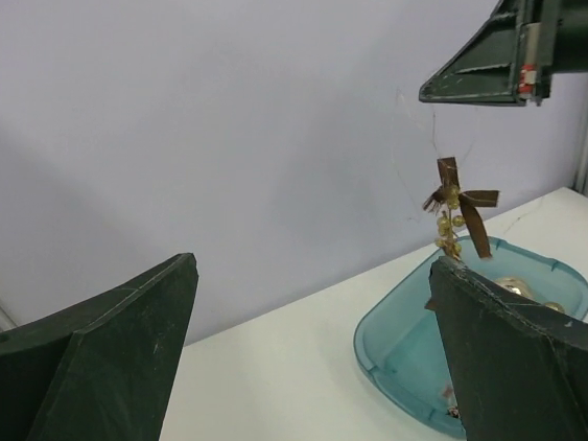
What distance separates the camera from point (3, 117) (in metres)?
0.54

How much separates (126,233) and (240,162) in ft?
0.71

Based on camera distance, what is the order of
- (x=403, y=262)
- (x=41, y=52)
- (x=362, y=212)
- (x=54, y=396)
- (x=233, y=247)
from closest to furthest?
(x=54, y=396) < (x=41, y=52) < (x=233, y=247) < (x=362, y=212) < (x=403, y=262)

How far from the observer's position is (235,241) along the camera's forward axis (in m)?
0.74

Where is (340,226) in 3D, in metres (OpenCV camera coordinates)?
(0.093, 0.011, 0.803)

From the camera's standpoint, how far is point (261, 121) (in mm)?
650

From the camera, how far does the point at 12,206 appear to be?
0.59m

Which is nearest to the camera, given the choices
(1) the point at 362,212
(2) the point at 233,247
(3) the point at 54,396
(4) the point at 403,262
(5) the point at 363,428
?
(3) the point at 54,396

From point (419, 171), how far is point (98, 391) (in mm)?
783

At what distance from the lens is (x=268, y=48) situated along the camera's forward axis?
0.60m

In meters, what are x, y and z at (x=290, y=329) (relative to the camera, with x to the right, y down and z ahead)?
(-0.006, 0.208, 0.783)

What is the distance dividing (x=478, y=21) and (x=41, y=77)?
68.5 cm

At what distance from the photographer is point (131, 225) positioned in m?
0.66

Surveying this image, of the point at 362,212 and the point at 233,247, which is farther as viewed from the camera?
the point at 362,212

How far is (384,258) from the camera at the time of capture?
884mm

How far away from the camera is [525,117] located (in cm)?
82.6

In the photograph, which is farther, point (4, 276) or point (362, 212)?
point (362, 212)

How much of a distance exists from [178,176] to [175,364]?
550mm

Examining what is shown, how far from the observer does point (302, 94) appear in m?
0.65

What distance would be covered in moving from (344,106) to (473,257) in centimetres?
37.6

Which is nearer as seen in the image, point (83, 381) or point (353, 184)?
point (83, 381)

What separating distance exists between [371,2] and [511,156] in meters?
0.47

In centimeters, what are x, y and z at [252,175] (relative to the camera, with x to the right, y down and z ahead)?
(-7.0, -7.7, 69.0)
